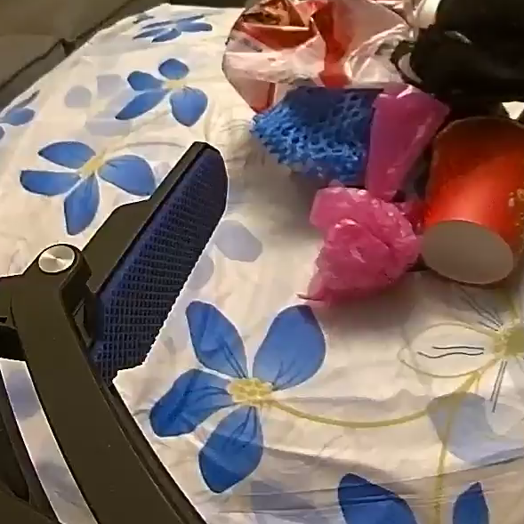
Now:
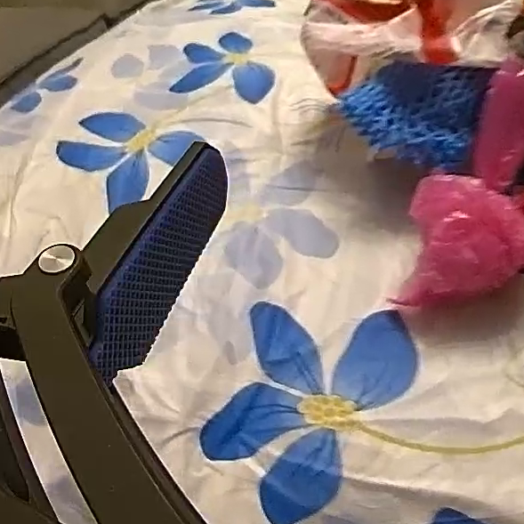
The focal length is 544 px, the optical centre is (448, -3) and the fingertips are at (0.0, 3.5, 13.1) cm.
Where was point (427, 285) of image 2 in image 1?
[326, 283]
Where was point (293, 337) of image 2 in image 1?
[221, 330]
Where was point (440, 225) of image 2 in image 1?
[333, 231]
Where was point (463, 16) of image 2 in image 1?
[359, 42]
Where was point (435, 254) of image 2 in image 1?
[329, 256]
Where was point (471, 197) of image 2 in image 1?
[357, 206]
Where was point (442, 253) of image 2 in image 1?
[334, 256]
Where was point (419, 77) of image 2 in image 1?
[321, 99]
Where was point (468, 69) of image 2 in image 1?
[362, 91]
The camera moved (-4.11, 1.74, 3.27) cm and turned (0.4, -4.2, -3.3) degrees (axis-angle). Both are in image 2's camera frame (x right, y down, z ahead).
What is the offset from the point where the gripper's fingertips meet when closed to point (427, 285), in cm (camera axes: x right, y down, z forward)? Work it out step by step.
In image 1: (326, 283)
Lens distortion: too large to triangulate
Estimated depth ≈ 20.6 cm
Right of the camera ≈ -0.9 cm
Down from the camera ≈ 12.1 cm
From the fingertips = (right, down, depth) − fingertips = (-0.9, 12.1, 20.6) − (0.0, 3.5, 13.1) = (-0.9, 8.6, 7.5) cm
Between the fingers? no
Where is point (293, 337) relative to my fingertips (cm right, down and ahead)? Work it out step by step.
In image 1: (221, 330)
Lens distortion: too large to triangulate
Estimated depth ≈ 19.6 cm
Right of the camera ≈ -6.8 cm
Down from the camera ≈ 14.8 cm
From the fingertips = (right, down, depth) − fingertips = (-6.8, 14.8, 19.6) − (0.0, 3.5, 13.1) = (-6.8, 11.3, 6.5) cm
Between the fingers? no
